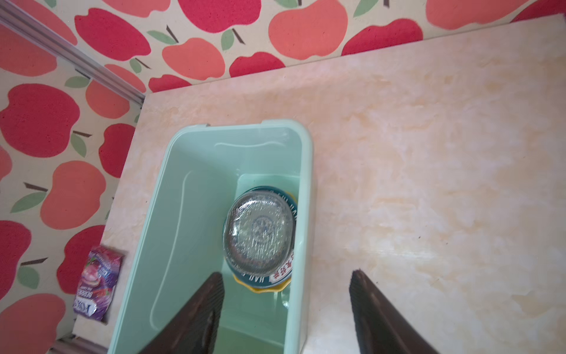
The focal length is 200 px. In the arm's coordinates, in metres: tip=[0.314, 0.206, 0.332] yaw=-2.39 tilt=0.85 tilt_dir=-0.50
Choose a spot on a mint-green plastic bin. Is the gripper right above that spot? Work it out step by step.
Mint-green plastic bin: pixel (219, 161)
Going straight down, the gripper lands at: (340, 251)
Error right in the picture ≈ -0.231 m
Error up in the picture ≈ 0.170 m
Picture right, in the arm's axes = (cos(yaw), sin(yaw)) = (cos(-2.39), sin(-2.39)) = (-0.731, -0.683)
Picture up, in the arm's axes = (-sin(yaw), cos(yaw)) = (0.683, -0.731)
Move = error right × picture right + error up × picture up = -0.231 × (-0.731, -0.683) + 0.170 × (0.683, -0.731) = (0.285, 0.034) m
New position = tip + move = (0.314, 0.206) + (0.285, 0.034) = (0.599, 0.240) m
Distance to move = √(0.285² + 0.034²) = 0.287 m
Lined up (within 0.02 m)? 0.287 ≥ 0.02, so no
